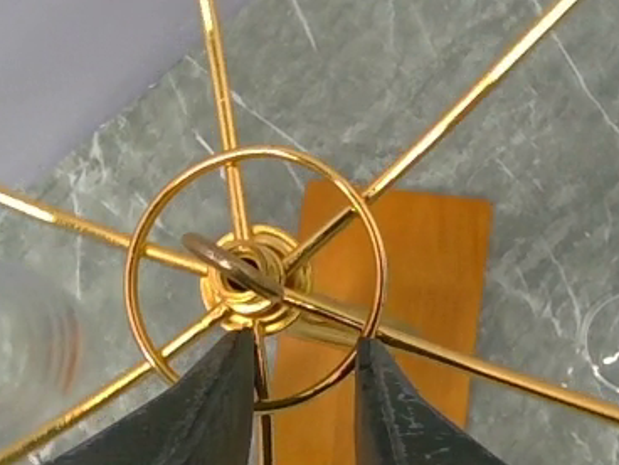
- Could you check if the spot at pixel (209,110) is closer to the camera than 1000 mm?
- Yep.
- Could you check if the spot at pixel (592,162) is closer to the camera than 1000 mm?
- Yep.
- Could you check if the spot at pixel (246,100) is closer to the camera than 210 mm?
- Nope.
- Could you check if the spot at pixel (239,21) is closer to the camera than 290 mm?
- Nope.
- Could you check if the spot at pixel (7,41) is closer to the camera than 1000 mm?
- Yep.
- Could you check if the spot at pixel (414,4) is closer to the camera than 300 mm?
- Nope.
